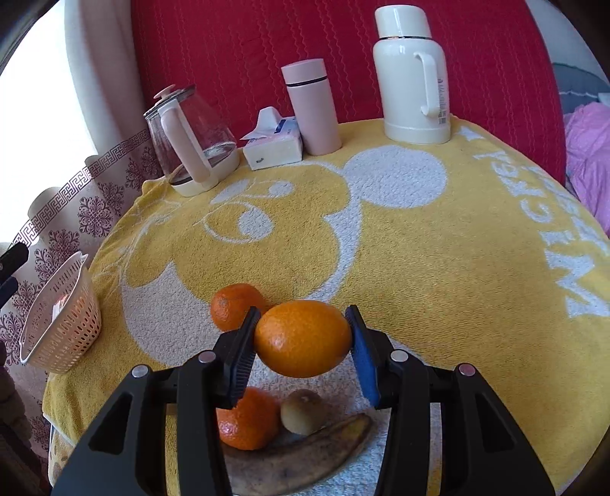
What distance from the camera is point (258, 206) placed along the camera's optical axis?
0.896ft

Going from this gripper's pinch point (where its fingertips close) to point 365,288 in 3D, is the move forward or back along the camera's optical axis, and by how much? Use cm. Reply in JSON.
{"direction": "forward", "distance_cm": 3.9}

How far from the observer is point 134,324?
0.20 metres

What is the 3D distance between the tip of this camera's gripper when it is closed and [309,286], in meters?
0.05

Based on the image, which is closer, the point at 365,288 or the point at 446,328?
the point at 446,328

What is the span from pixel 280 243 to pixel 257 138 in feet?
0.73

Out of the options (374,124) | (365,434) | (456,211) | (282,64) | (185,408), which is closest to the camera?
(185,408)

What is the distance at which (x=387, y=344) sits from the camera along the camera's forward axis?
8.4cm

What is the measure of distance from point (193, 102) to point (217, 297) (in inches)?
14.00

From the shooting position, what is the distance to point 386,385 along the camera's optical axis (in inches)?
2.56

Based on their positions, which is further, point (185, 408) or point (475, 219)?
point (475, 219)

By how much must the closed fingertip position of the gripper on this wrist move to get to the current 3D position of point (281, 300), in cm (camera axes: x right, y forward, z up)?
(-1.8, 5.0, -0.2)

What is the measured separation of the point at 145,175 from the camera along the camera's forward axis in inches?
28.03

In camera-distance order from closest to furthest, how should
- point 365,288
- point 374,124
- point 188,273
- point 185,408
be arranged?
point 185,408 < point 365,288 < point 188,273 < point 374,124

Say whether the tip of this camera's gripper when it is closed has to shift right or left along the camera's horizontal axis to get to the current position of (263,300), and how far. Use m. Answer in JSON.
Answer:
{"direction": "left", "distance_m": 0.030}

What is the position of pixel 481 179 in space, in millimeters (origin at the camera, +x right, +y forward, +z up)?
(219, 218, 88)

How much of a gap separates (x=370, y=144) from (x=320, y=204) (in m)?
0.18

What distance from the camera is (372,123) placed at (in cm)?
40.8

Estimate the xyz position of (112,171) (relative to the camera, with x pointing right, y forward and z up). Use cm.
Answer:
(-64.1, 55.4, 26.7)

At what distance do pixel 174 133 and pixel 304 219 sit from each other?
224 mm

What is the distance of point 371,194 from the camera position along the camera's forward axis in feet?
0.80

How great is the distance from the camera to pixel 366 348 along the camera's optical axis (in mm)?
81

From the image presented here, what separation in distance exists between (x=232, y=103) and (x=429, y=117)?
644mm

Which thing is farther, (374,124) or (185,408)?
(374,124)

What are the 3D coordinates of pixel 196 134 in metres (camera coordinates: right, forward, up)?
(-0.182, 0.332, 0.197)

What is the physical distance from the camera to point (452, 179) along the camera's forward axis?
0.23m

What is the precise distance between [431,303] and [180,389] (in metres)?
0.15
